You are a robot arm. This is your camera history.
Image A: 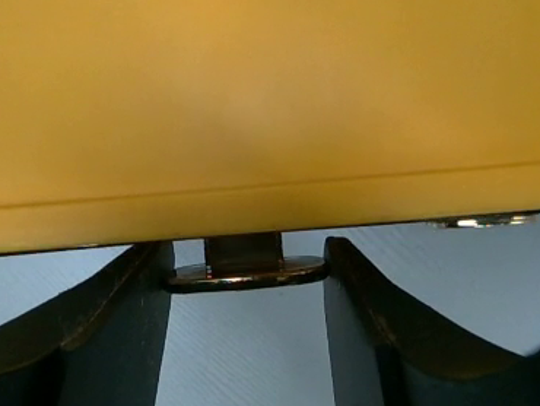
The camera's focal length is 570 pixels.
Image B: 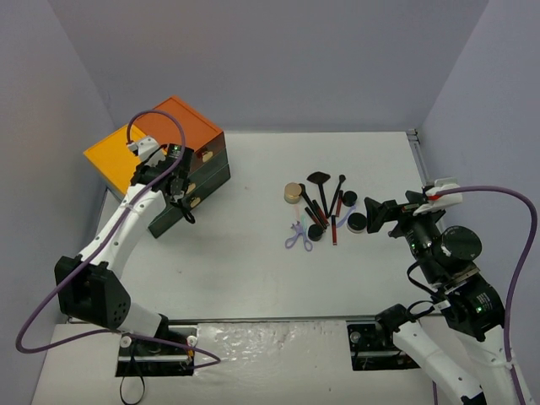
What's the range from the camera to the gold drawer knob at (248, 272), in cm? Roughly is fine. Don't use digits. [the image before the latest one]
thirteen centimetres
